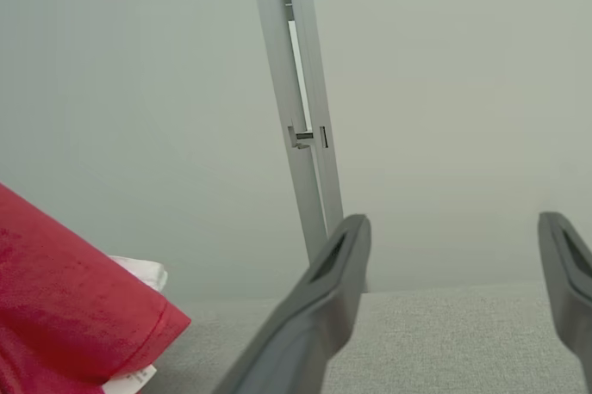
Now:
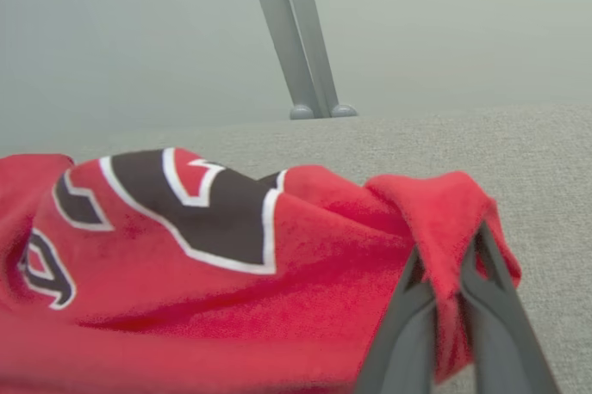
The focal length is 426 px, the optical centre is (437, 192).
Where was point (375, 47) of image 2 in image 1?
[385, 223]
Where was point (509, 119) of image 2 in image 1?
[502, 302]
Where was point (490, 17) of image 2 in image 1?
[482, 200]
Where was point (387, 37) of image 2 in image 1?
[396, 215]
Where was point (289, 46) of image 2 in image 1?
[312, 220]
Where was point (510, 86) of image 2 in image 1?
[500, 254]
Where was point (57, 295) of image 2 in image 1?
out of view
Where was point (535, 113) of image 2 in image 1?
[522, 297]
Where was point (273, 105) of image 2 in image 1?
[291, 269]
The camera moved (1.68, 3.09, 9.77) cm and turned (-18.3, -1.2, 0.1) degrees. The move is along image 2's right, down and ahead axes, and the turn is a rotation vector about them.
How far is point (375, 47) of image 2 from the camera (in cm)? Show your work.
Match in image 1: (385, 223)
Lens distortion: small
With the camera's turn undone = (385, 223) rotated by (18.3, 1.2, -0.1) degrees = (393, 85)
Disparity in y = 85 - 47 = 38 px
Pixels from centre = 85 - 192 = -107 px
Depth = (focal length * move down - pixels from centre * move ahead) / disparity = (426 * 3.09 - (-107) * 9.77) / 38 = (1316.34 - (-1045.39)) / 38 = 2361.73 / 38 = 62.2 cm
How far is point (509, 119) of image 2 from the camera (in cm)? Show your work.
Match in image 1: (502, 302)
Lens distortion: small
With the camera's turn undone = (502, 302) rotated by (18.3, 1.2, -0.1) degrees = (509, 164)
Disparity in y = 164 - 119 = 45 px
Pixels from centre = 164 - 192 = -28 px
Depth = (focal length * move down - pixels from centre * move ahead) / disparity = (426 * 3.09 - (-28) * 9.77) / 45 = (1316.34 - (-273.56)) / 45 = 1589.9 / 45 = 35.3 cm
